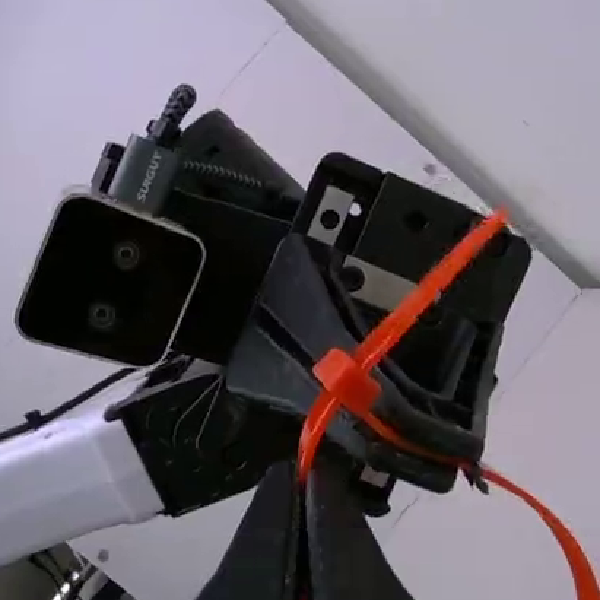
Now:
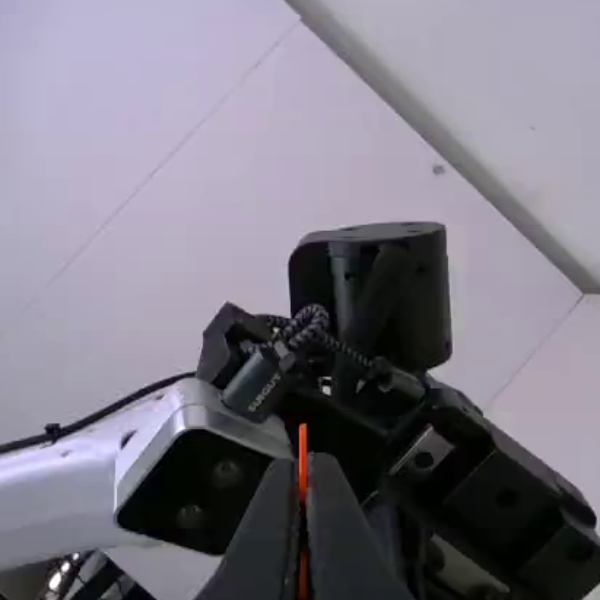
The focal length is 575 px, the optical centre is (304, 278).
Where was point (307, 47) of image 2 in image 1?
[293, 49]
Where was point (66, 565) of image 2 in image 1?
[66, 586]
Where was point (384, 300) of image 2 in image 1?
moved
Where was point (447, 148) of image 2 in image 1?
[438, 146]
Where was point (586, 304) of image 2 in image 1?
[584, 300]
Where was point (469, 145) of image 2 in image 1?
[460, 142]
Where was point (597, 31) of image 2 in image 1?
[587, 18]
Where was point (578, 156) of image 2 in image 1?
[571, 149]
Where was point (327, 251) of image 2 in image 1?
moved
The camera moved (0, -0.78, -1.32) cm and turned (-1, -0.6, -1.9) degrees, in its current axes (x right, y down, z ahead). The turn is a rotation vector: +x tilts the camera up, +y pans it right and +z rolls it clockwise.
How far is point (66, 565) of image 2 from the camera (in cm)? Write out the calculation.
In image 1: (66, 586)
Lens distortion: small
With the camera's turn undone = (66, 586) rotated by (1, 0.6, 1.9) degrees = (65, 564)
Parallax in x = 65 - 66 = -1 px, too small to triangulate
Estimated depth ≈ 205.3 cm
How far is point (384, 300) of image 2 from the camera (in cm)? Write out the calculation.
In image 1: it moved, so can't triangulate
Estimated depth ≈ 22.9 cm
